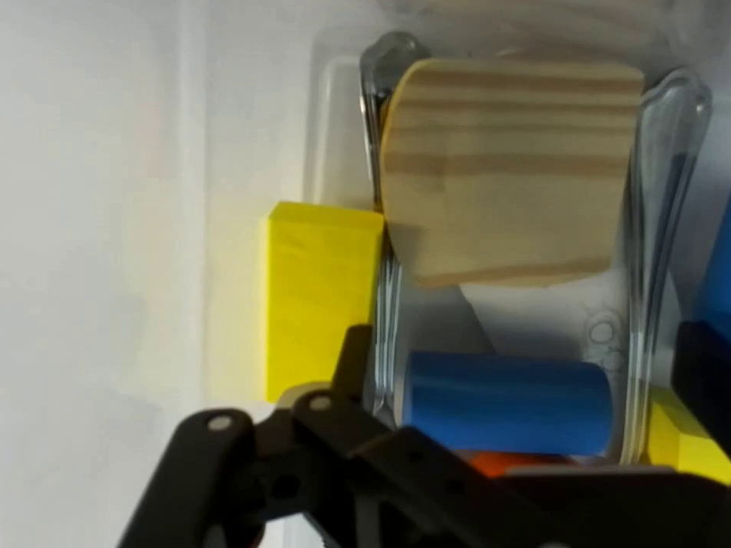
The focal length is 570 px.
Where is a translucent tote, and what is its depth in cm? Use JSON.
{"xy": [118, 224], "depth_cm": 16.8}
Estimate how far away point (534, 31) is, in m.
0.16
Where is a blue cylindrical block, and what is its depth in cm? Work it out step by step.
Location: (506, 401)
Opposite edges: (407, 398), (612, 409)
Apparent size = √((612 − 407)² + (409 − 398)²) = 205 px
True size ≈ 6.1 cm
Distance = focal length × true size / apparent size = 570 × 6.1 / 205 = 17.0 cm
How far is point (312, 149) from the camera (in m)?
0.17
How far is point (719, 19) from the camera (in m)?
0.17
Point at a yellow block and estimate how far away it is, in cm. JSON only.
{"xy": [321, 294], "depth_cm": 15.5}
